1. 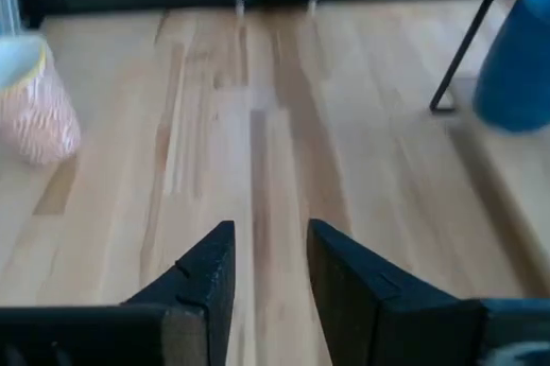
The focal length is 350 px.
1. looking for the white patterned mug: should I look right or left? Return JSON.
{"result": "left"}
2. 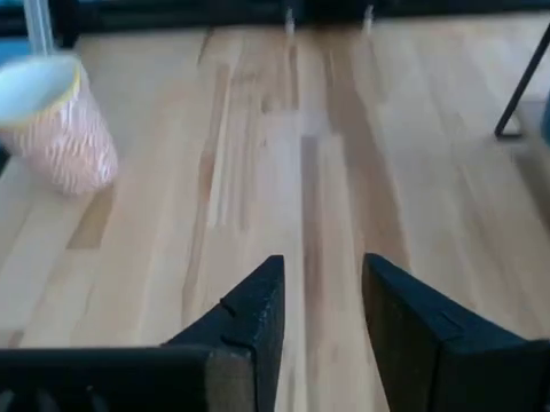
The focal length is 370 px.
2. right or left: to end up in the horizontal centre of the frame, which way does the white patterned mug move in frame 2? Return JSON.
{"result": "right"}
